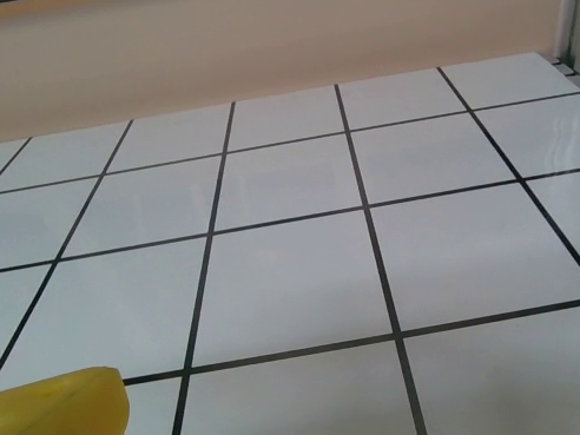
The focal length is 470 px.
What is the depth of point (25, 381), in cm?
22.3
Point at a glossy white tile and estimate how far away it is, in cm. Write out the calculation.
Pixel: (316, 424)
Edge pixels: (184, 419), (410, 419)
Span in the image = 410 - 184 = 226 px
True span: about 9.5 cm
Distance from the camera = focal length * true span / span in the image = 470 * 9.5 / 226 = 19.8 cm
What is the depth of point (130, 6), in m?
0.419
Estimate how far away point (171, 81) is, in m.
0.463
